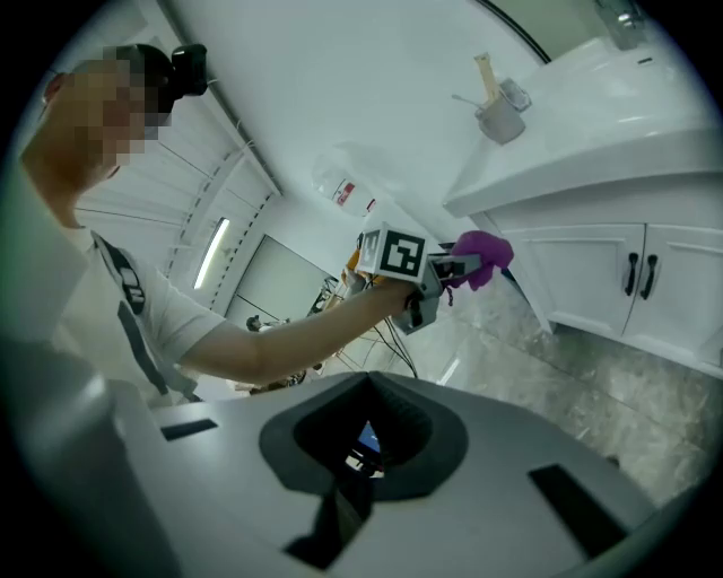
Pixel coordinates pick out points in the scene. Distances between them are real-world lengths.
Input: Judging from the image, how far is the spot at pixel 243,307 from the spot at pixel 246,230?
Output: Roughly 201.0 cm
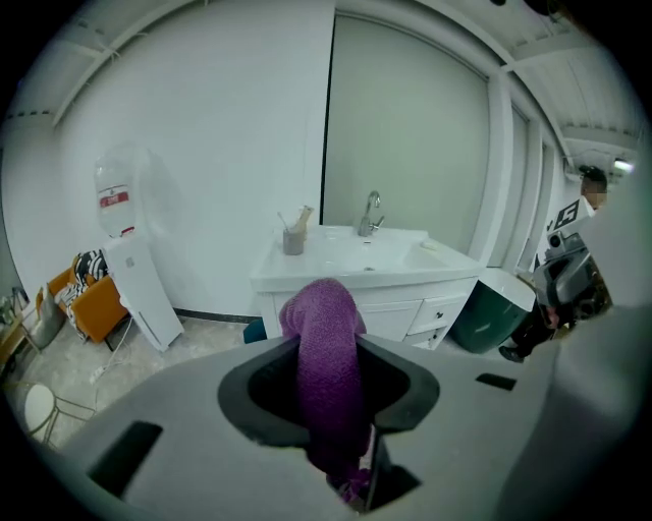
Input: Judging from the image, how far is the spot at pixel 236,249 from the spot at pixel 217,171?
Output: Roughly 48.7 cm
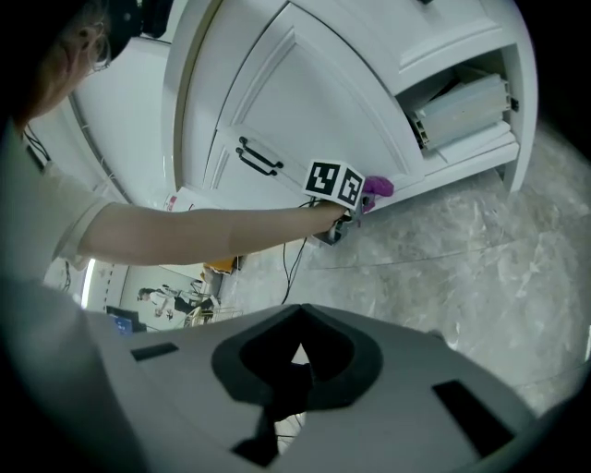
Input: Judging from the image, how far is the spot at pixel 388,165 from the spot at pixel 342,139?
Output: Roughly 12.9 cm
